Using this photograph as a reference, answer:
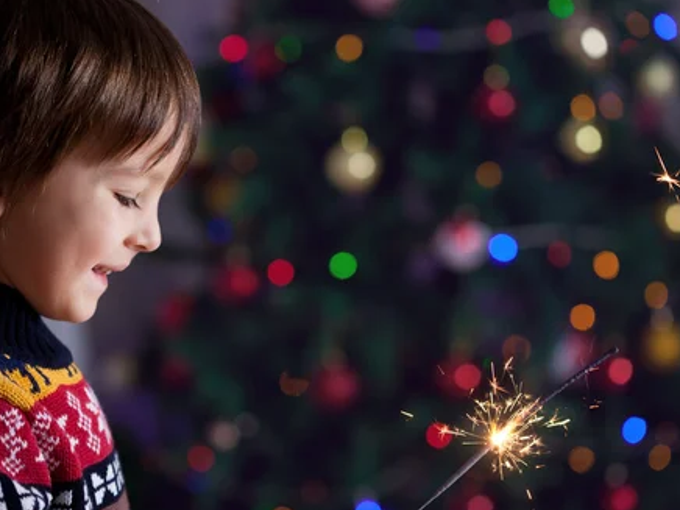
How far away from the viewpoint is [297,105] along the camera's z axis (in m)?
2.14

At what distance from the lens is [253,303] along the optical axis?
2.18m

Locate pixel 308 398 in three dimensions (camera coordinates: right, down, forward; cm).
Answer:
(-6, 28, 215)

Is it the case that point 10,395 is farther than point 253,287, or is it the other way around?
point 253,287

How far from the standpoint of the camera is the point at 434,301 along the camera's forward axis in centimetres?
214

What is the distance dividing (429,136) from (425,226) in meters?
0.19

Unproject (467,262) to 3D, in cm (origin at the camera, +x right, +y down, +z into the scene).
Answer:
(24, 1, 211)

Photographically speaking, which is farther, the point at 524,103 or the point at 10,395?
the point at 524,103

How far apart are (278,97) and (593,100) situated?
62 cm

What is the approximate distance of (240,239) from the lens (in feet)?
7.13

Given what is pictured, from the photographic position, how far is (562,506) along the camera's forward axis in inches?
87.0

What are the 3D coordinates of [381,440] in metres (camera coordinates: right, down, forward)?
(0.08, 0.36, 2.14)

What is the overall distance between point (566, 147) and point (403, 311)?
0.45 meters

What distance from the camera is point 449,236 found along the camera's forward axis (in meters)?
2.10

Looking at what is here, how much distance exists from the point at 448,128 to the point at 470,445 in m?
0.63

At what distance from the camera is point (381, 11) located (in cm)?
215

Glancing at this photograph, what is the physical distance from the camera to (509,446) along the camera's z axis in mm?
1047

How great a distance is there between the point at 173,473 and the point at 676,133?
4.73ft

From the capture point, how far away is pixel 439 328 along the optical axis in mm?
2135

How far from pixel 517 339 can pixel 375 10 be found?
69 cm

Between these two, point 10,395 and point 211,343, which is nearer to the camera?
point 10,395
